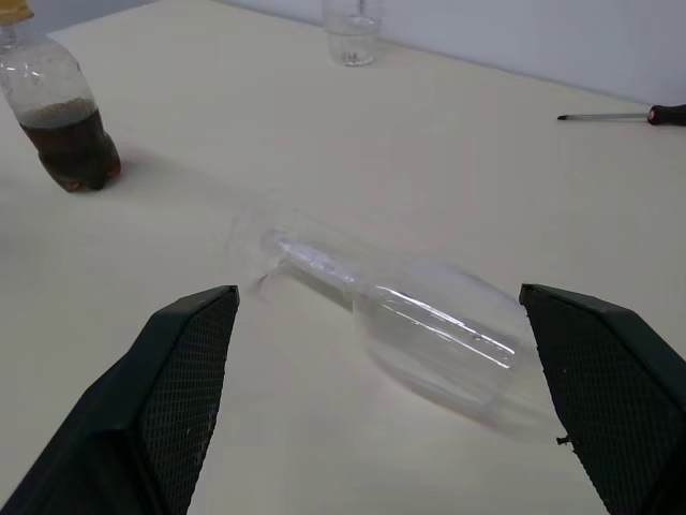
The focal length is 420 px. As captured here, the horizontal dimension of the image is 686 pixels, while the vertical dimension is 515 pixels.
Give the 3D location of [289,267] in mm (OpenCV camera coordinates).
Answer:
(-33, 7, 310)

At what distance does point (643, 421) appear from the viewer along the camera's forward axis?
0.063m

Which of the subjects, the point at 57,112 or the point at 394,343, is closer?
the point at 394,343

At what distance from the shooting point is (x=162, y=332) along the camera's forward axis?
0.071 metres

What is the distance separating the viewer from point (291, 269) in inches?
12.18

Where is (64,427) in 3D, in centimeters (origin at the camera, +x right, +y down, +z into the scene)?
(-3.7, 2.3, 5.7)

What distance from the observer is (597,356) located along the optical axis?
0.074 m

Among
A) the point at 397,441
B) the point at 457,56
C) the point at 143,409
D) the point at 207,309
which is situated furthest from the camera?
the point at 457,56

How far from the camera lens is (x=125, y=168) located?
403 mm

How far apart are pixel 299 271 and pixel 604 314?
0.245 m

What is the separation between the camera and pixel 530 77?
1.781 feet

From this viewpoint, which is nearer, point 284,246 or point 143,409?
point 143,409

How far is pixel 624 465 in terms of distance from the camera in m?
0.067

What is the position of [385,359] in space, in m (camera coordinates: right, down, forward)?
(0.030, 0.062, 0.258)

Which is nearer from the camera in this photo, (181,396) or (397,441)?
(181,396)

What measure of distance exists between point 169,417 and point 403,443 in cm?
18.7

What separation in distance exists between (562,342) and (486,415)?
0.168 meters

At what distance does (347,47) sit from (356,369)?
46.4 centimetres

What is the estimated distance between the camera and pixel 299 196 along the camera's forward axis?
36.8cm

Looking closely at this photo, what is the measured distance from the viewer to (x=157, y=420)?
0.200ft

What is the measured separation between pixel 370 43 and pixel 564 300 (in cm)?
56.7

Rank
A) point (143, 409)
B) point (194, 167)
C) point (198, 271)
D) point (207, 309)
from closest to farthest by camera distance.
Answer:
point (143, 409) → point (207, 309) → point (198, 271) → point (194, 167)
